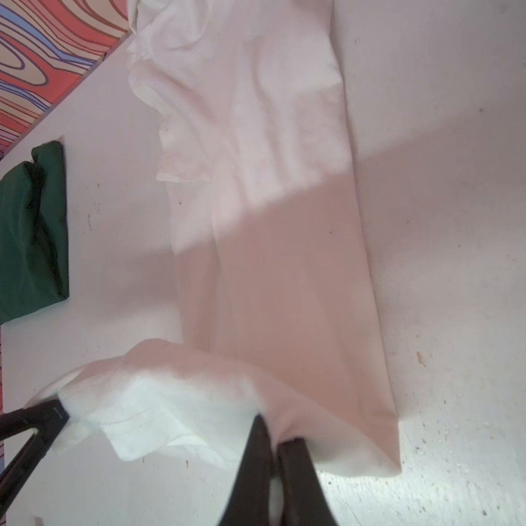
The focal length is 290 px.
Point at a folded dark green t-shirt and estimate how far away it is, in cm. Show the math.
Pixel: (16, 237)
Opposite edges: (10, 170), (16, 317)
Size in pixels = sqrt((16 - 10)**2 + (317 - 170)**2) = 147 px
True size ~ 21.3 cm
Distance from the camera = focal length * true size / size in pixels = 290 * 21.3 / 147 = 42.0 cm
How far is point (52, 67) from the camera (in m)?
0.456
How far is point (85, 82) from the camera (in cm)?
43.6
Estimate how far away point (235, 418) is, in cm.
10.7
